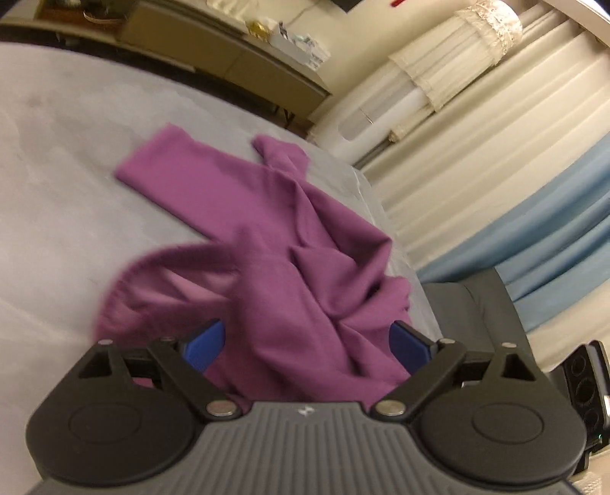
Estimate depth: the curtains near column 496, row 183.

136.6 centimeters

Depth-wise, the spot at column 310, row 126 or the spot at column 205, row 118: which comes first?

the spot at column 205, row 118

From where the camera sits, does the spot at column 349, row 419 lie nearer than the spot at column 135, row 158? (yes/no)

yes

